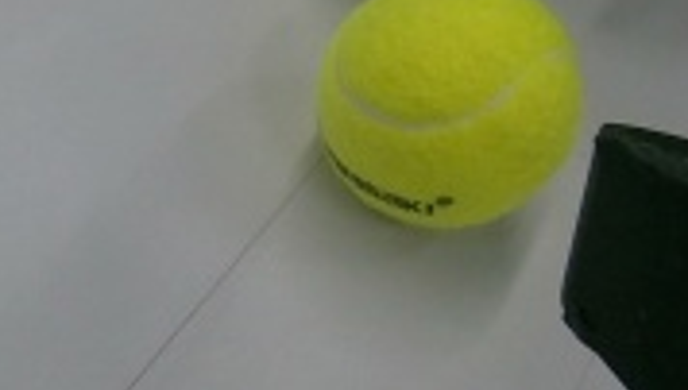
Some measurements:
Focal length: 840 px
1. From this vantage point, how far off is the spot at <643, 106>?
Estimated at 313 mm.
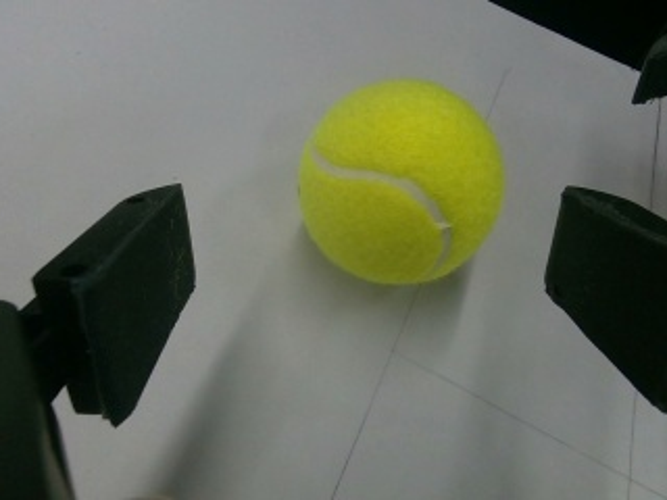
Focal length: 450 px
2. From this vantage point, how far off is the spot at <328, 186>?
Estimated at 130 mm.
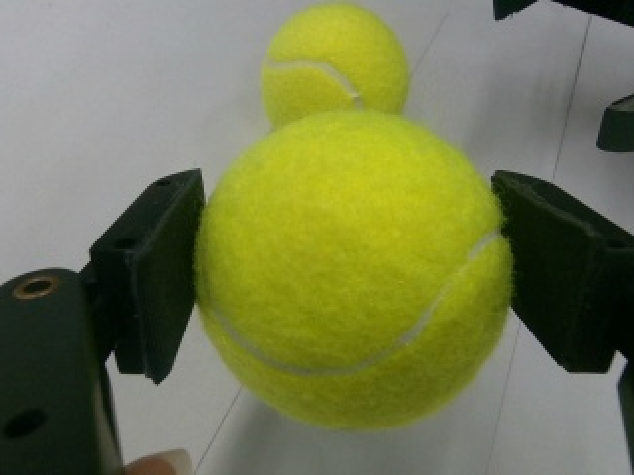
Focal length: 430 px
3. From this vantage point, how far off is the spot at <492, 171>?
Estimated at 227 mm.
